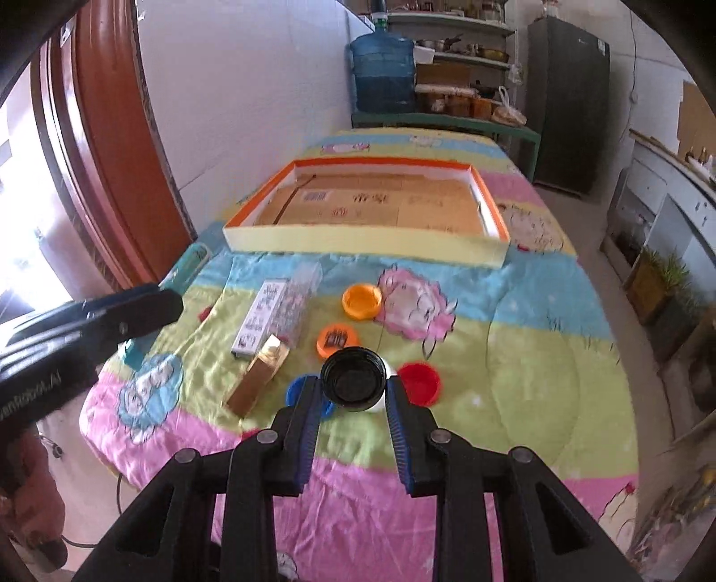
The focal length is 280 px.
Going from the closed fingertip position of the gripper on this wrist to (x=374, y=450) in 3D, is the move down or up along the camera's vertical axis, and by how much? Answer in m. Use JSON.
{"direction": "down", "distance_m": 0.045}

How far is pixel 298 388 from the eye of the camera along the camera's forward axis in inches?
6.61

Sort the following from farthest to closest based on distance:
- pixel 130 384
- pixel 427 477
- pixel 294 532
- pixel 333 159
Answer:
pixel 333 159
pixel 130 384
pixel 294 532
pixel 427 477

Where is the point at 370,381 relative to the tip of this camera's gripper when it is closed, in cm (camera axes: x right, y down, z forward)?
(0.6, -0.6, -0.9)

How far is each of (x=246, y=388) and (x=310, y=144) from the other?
0.69m

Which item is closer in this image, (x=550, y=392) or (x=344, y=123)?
(x=550, y=392)

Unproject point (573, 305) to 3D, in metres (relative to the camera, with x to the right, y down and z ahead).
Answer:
(0.215, -0.008, 0.208)

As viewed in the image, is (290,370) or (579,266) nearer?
(290,370)

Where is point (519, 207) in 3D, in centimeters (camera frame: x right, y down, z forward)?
(24.5, -15.8, 33.5)

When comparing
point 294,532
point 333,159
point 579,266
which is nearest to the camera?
point 294,532

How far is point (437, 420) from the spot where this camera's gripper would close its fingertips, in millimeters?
66

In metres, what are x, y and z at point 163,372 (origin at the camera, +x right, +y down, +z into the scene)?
(-0.167, 0.052, 0.193)

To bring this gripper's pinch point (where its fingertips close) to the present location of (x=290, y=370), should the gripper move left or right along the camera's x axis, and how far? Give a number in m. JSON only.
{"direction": "left", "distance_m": 0.047}

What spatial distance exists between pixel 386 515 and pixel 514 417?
0.10 meters

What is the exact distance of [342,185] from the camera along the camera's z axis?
1.274ft

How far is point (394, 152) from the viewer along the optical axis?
512mm

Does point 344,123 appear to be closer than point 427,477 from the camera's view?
No

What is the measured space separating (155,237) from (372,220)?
27.4cm

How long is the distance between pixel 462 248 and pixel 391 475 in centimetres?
20.1

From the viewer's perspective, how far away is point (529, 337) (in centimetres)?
19.1

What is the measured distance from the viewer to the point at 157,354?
207 millimetres

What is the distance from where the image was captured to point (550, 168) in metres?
1.50

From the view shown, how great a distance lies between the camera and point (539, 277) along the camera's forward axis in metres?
0.24

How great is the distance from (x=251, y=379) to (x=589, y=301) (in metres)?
0.32

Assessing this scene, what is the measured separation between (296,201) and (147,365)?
0.909 feet

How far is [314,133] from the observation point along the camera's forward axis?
64.8 centimetres

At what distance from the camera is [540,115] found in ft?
4.12
